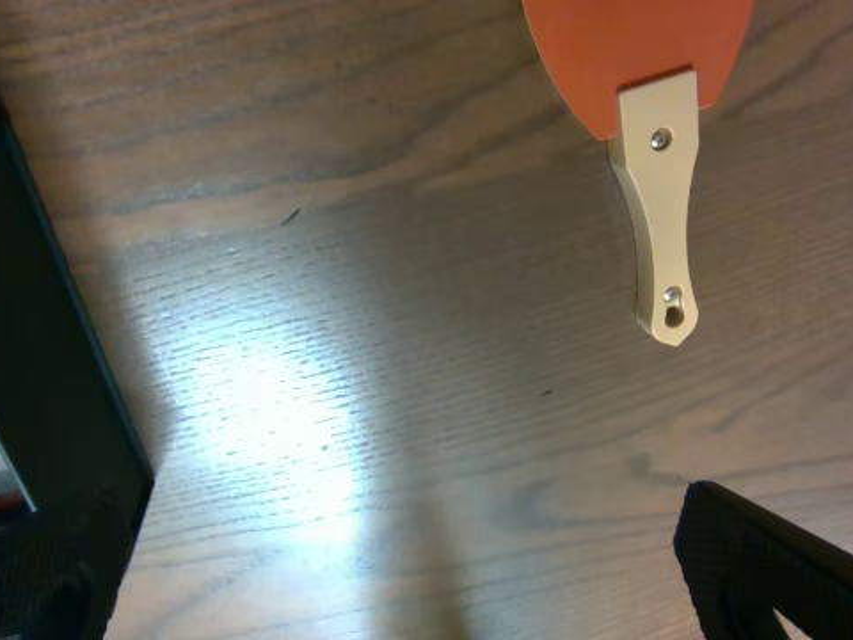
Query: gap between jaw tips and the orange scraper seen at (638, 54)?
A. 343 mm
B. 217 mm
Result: B. 217 mm
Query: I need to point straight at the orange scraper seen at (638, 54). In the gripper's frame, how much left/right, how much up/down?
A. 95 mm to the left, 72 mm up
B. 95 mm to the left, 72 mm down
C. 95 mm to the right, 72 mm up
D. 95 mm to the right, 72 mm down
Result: C. 95 mm to the right, 72 mm up
